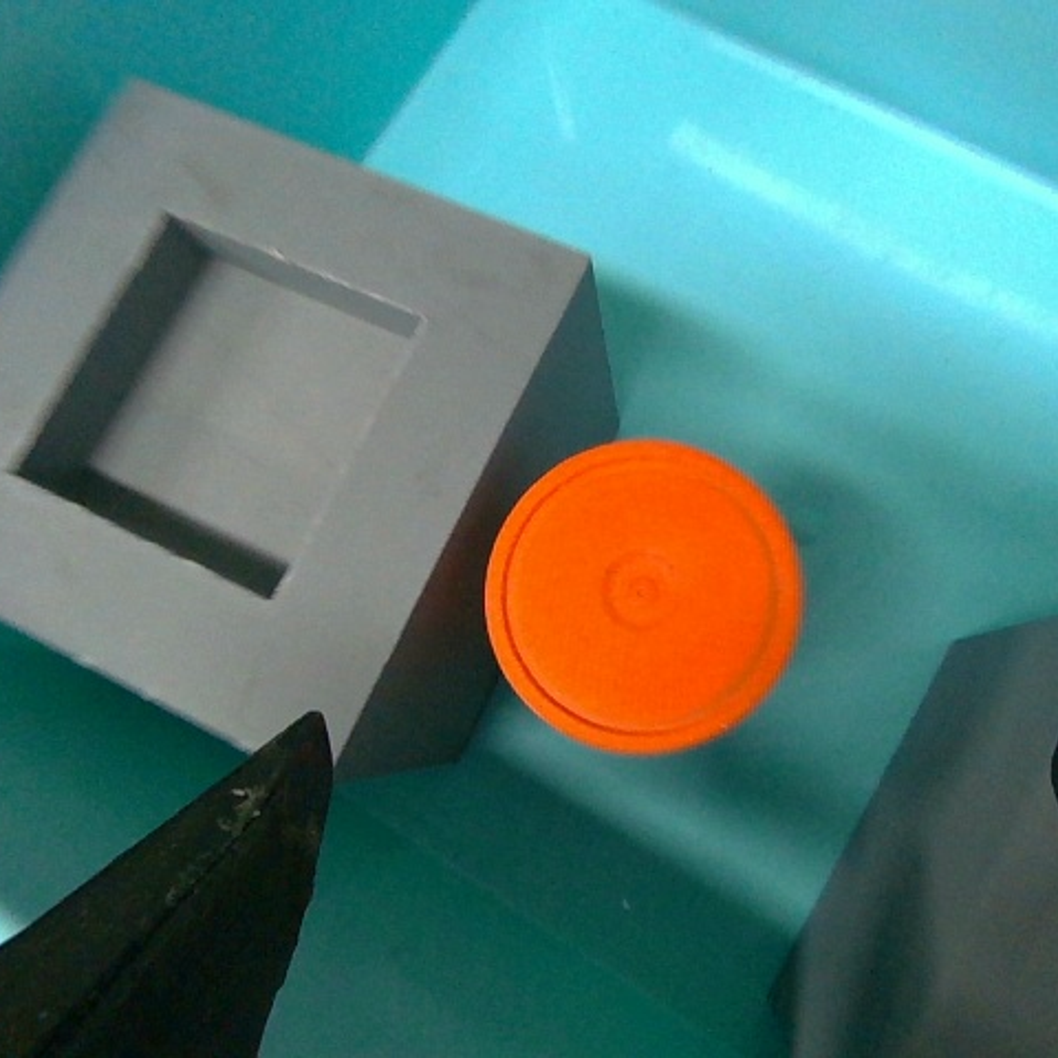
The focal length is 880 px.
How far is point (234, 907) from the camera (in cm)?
7.7
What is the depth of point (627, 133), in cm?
22.6
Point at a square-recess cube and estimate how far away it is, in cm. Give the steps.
Position in the image: (228, 441)
Opposite edges: (135, 688), (380, 177)
Size in pixels = √((380 - 135)² + (688 - 177)²) = 567 px
Real size ≈ 8.8 cm
Distance = focal length × real size / size in pixels = 880 × 8.8 / 567 = 13.7 cm
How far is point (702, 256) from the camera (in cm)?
21.8
